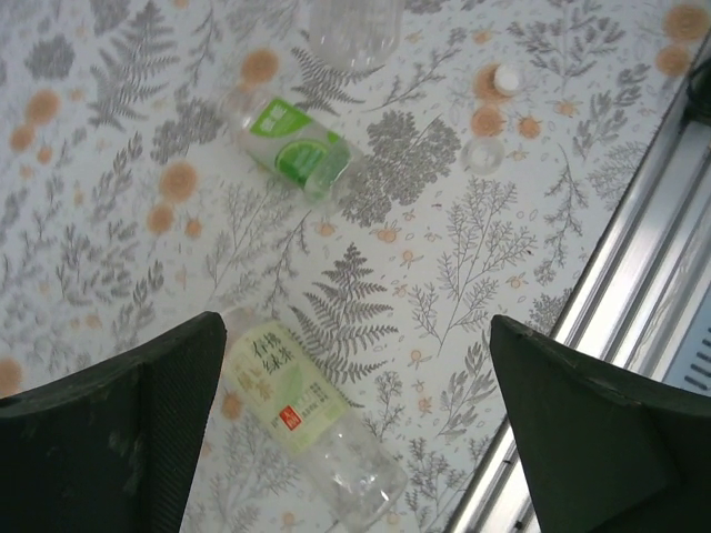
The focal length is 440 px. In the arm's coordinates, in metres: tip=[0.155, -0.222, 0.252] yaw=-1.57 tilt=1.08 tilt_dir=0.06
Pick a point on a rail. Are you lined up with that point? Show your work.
Rail: pixel (633, 255)
Spot straight below the gripper: (391, 344)
Offset right in the image: about 0.209 m
Offset up in the image: about 0.074 m
Image right, in the arm's axes = (cos(yaw), sin(yaw)) = (cos(-1.57), sin(-1.57)) = (0.001, -1.000)
Image up, in the arm's axes = (-sin(yaw), cos(yaw)) = (1.000, 0.001)
Move = offset right * image right + offset up * image up = 0.209 * (0.001, -1.000) + 0.074 * (1.000, 0.001) = (0.074, -0.209) m
New position = tip + move = (0.155, -0.222) + (0.074, -0.209) = (0.229, -0.431) m
Distance to move = sqrt(0.074^2 + (-0.209)^2) = 0.222 m
Lined up (within 0.02 m)? 0.222 >= 0.02, so no
